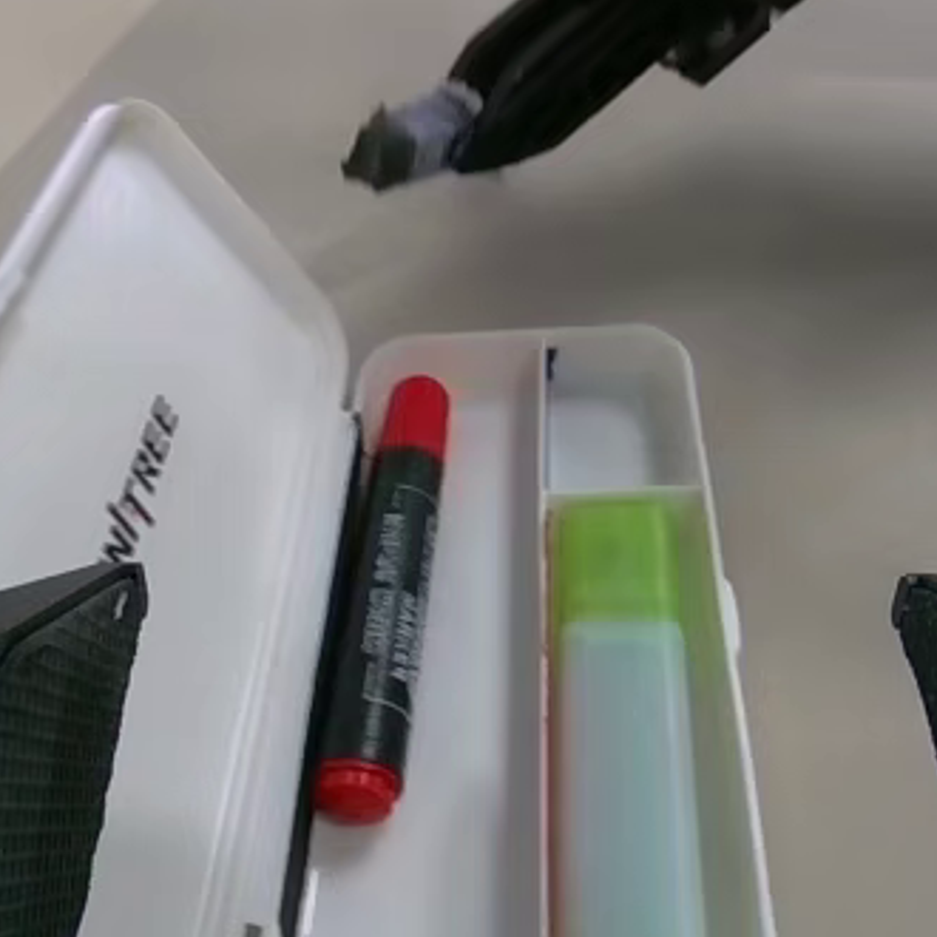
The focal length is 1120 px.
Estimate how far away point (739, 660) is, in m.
0.23
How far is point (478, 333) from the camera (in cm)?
30.8
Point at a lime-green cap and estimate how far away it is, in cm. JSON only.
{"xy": [611, 543], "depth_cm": 23.8}
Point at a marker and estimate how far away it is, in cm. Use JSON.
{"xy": [359, 779], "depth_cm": 20.7}
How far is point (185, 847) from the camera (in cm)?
19.3
